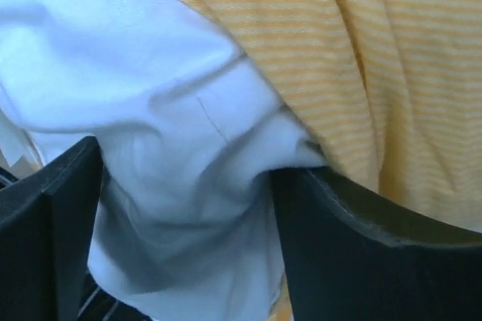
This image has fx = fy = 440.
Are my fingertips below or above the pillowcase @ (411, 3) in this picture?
below
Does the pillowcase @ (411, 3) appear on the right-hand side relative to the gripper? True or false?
true
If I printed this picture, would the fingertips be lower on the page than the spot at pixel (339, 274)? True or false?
false
